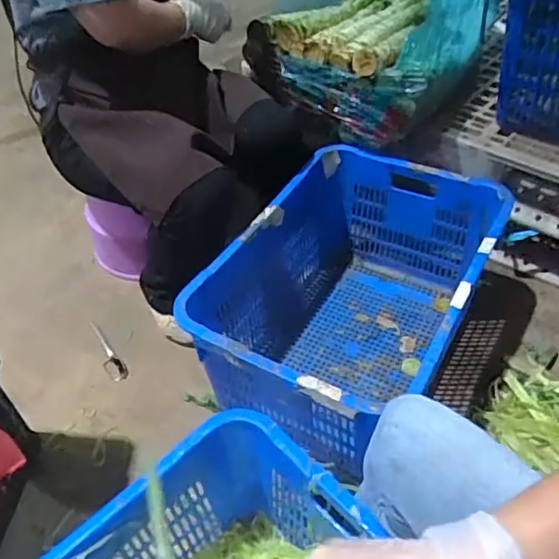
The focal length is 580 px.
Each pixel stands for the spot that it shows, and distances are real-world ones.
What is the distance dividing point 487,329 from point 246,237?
0.57m

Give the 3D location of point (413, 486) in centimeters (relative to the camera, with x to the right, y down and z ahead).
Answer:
(12.7, 19.7, 55.2)

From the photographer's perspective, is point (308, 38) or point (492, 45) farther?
point (492, 45)

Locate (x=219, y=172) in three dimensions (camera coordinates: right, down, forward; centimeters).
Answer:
(-10.8, -19.3, 104.5)

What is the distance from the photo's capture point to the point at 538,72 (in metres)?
1.11

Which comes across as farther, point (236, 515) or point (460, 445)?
point (236, 515)

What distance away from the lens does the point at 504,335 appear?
48.00 inches

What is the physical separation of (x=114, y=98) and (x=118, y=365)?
53.7 centimetres

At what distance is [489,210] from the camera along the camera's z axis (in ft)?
3.89

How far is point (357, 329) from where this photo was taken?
125.2cm

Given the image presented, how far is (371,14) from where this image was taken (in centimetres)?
131.2

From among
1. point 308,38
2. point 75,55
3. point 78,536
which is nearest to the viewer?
point 78,536

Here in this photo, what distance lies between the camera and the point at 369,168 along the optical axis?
1.25 m

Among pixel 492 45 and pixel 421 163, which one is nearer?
pixel 421 163

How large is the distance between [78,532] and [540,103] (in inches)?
43.27

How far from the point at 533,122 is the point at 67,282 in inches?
42.82

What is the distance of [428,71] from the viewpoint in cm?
113.7

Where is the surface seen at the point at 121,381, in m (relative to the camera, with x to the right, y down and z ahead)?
(-0.323, 0.209, 1.187)

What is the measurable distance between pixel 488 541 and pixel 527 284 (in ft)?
3.52

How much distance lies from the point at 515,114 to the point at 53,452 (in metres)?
1.12

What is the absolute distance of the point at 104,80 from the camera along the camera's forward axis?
3.516 ft

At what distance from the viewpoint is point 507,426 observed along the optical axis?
1022 mm

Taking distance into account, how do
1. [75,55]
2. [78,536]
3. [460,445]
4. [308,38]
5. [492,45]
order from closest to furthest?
[460,445] → [78,536] → [75,55] → [308,38] → [492,45]
